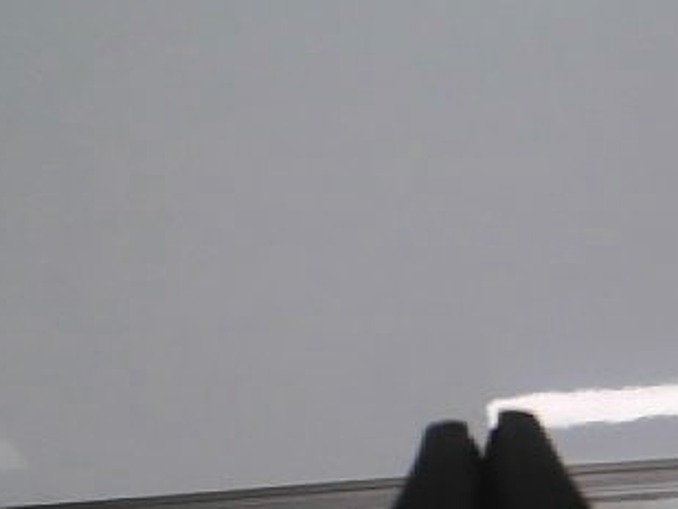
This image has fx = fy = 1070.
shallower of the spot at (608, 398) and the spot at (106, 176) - The spot at (608, 398).
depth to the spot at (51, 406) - 36.0 centimetres.
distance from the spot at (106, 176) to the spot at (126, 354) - 5.9 centimetres.
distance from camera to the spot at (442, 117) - 33.8 centimetres.
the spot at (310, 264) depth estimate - 34.3 centimetres.
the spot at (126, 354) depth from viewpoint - 35.5 centimetres.
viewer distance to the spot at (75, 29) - 37.6 centimetres.
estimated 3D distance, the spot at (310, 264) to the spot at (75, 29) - 11.6 centimetres.
